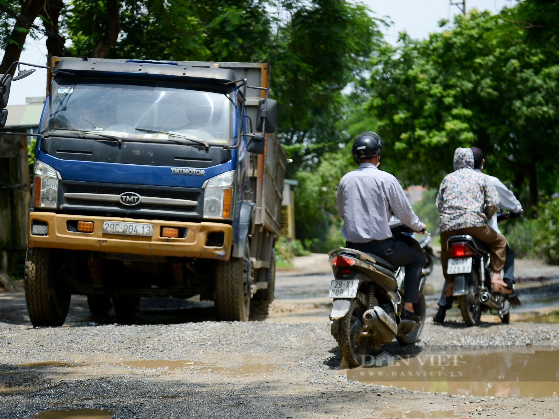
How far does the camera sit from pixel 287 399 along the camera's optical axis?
8.30 metres

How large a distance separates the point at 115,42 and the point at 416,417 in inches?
656

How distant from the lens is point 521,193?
72.5m

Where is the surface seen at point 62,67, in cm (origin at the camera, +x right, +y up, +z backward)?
(-232, 151, -1475)

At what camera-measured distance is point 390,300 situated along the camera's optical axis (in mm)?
11404

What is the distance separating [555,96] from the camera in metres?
50.3

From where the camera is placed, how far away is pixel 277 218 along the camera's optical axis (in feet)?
82.3

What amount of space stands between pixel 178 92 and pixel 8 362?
444 cm

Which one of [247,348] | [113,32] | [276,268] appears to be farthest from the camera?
[276,268]

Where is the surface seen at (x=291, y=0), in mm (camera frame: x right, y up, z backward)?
(223, 3999, -26455)

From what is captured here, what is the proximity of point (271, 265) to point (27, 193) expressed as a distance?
12.7 meters

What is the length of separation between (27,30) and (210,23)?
5.74 metres

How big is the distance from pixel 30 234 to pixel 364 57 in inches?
718

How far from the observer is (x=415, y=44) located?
59.9m

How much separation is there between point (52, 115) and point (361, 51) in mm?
15107

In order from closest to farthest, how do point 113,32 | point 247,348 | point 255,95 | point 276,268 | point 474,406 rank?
point 474,406 → point 247,348 → point 255,95 → point 113,32 → point 276,268

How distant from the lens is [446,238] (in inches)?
592

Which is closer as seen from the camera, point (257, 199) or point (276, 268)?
point (257, 199)

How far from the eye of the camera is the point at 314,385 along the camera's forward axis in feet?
30.8

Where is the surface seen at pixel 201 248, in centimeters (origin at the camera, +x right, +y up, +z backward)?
(-79, -40, -1403)

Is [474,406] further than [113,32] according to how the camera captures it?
No

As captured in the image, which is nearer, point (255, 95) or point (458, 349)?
point (458, 349)

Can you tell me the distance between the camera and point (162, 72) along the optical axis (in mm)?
14665
